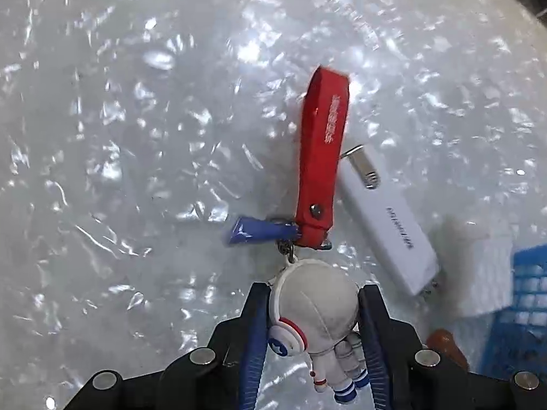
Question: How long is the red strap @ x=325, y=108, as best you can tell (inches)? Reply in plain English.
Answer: About 3.4 inches, I think.

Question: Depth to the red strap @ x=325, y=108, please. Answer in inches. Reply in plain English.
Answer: Roughly 5.9 inches from the viewpoint.

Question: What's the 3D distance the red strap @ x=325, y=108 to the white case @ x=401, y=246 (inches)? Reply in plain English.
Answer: About 3.5 inches, straight-line.

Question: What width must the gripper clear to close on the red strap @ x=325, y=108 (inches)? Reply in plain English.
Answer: Approximately 0.7 inches.

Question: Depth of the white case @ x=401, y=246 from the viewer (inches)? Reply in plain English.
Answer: Around 7.3 inches.

